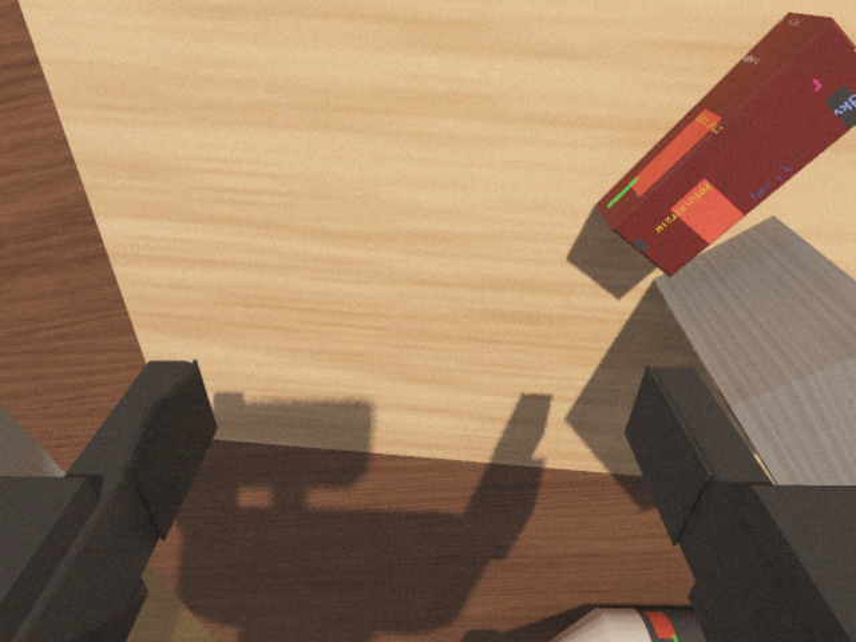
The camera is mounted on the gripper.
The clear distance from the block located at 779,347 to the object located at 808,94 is 0.4 inches.
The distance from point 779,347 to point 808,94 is 2.2 inches.
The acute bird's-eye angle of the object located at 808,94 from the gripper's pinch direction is 54°.
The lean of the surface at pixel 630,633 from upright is 20°.
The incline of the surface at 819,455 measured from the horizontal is 0°.
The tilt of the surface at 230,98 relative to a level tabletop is 0°.
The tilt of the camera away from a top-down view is 35°.
